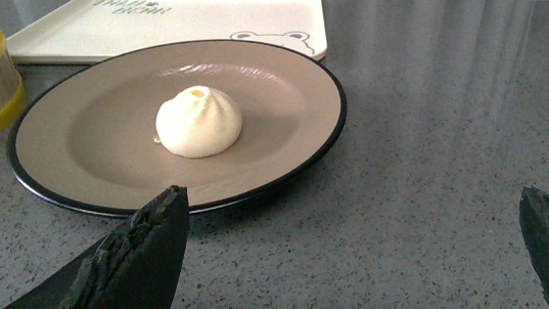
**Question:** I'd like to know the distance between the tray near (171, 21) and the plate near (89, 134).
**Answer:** 33.3 cm.

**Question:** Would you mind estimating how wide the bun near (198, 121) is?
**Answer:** 5.8 cm.

